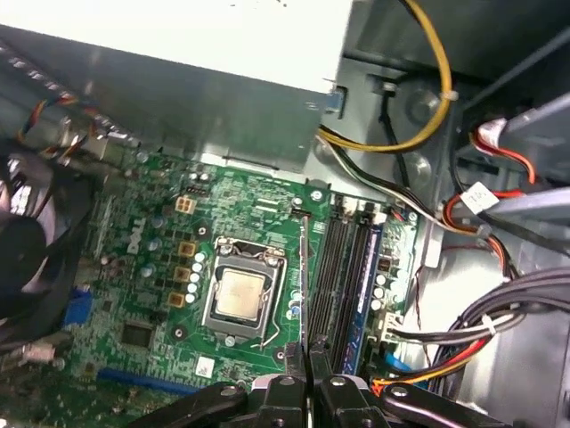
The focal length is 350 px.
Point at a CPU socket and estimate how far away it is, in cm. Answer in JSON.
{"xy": [246, 284], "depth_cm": 24.9}
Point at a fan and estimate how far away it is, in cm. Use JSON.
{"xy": [46, 196], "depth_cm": 18.1}
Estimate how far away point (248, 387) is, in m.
0.250
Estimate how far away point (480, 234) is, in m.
0.230
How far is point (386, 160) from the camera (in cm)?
27.4
